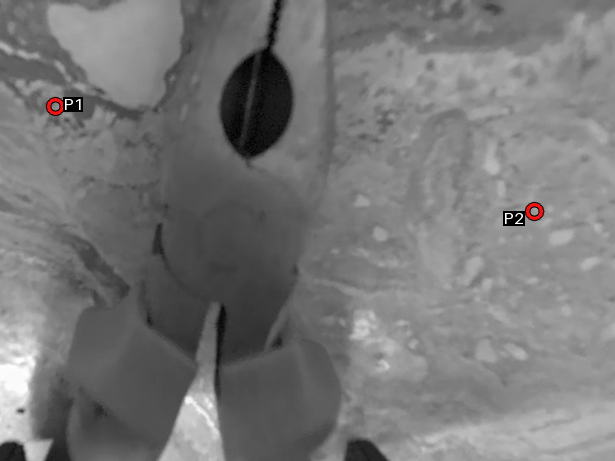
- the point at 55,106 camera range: 7.3 cm.
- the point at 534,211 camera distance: 9.9 cm.
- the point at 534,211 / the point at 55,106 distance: 8.5 cm.
